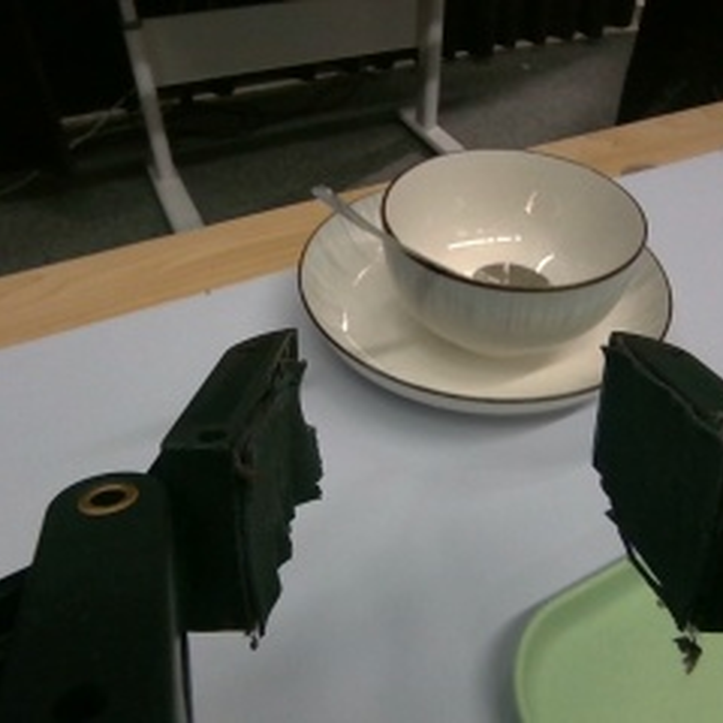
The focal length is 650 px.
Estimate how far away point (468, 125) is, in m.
1.915
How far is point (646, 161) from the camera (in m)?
0.519
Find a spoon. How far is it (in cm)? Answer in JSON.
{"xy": [353, 218], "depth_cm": 34.5}
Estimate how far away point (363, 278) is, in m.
0.348
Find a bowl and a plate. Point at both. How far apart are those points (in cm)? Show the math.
Bowl: pixel (516, 230), depth ~ 32.7 cm
Plate: pixel (402, 356), depth ~ 30.8 cm
Gap in the image plane ~ 8.6 cm
Depth gap = 32.7 - 30.8 = 1.9 cm
Total distance = sqrt(gap in the image plane**2 + depth gap**2) = sqrt(8.6**2 + 1.9**2) = 8.8 cm
